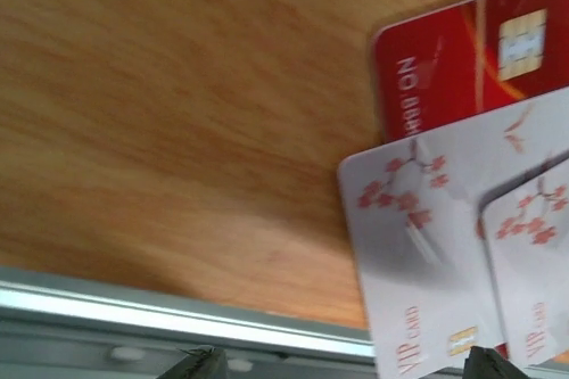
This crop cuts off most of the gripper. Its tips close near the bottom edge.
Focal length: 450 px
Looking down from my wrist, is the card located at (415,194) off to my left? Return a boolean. False
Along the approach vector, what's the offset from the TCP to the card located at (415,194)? 13 mm
